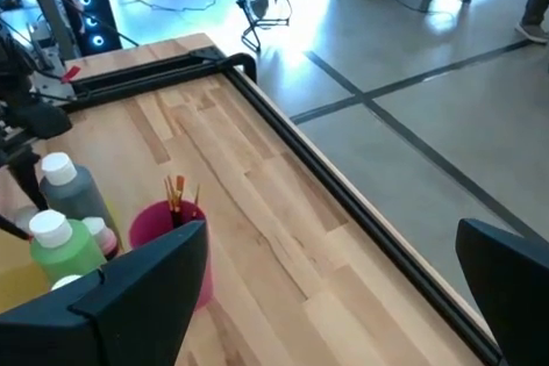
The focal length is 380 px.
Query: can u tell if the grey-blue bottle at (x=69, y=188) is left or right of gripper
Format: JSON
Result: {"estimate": "left"}
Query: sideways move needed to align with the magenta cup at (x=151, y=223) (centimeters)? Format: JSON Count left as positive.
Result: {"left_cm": 17.1}
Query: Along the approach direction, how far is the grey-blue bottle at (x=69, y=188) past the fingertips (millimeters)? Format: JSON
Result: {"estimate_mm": 259}
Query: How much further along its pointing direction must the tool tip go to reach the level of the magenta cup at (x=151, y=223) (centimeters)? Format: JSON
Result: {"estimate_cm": 25.4}
